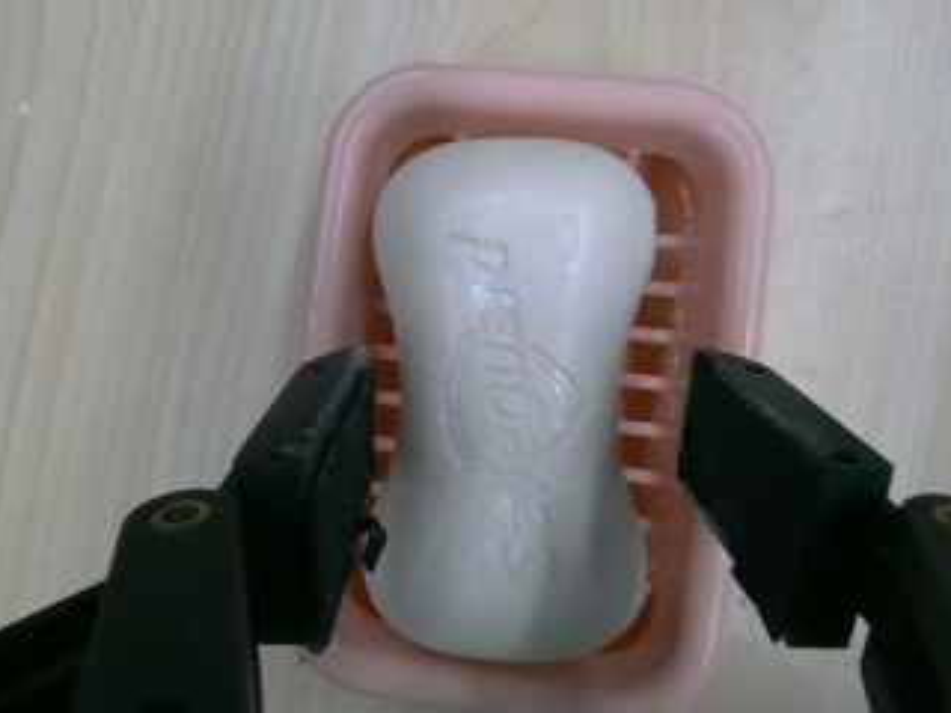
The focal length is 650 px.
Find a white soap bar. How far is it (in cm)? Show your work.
Pixel: (512, 215)
Edges: (507, 658), (515, 141)
Apparent size = sqrt((515 - 507)**2 + (658 - 141)**2) = 517 px
Real size ~ 7.2 cm
Distance from the camera = focal length * real size / apparent size = 650 * 7.2 / 517 = 9.1 cm
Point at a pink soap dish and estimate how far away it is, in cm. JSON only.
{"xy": [667, 126], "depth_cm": 12.1}
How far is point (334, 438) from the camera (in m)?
0.077
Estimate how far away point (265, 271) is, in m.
0.158
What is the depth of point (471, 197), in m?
0.085
